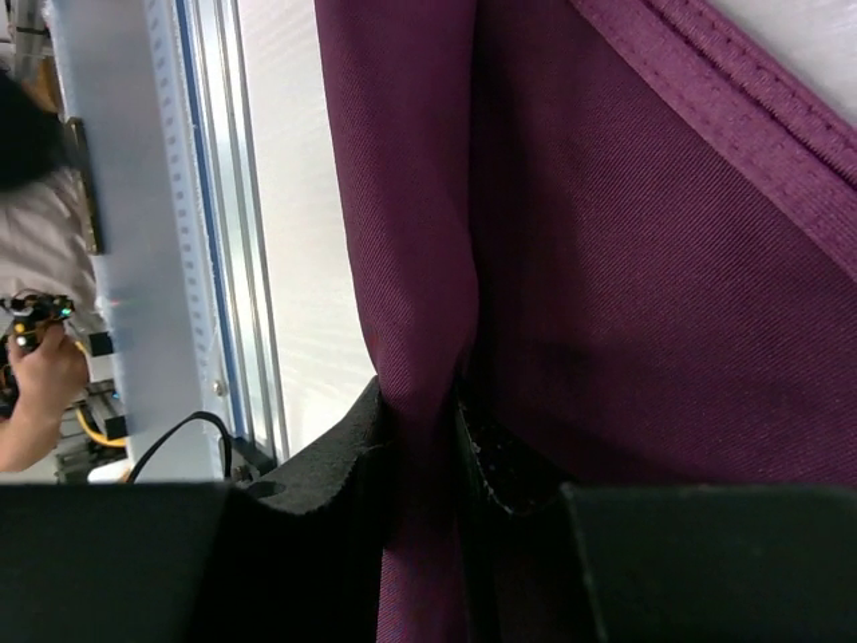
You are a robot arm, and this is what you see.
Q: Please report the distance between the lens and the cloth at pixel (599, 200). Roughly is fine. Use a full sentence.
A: The camera is separated from the cloth at pixel (599, 200) by 4 inches.
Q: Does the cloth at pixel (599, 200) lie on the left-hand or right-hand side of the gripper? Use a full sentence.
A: Horizontally, the cloth at pixel (599, 200) is offset from the gripper to the right.
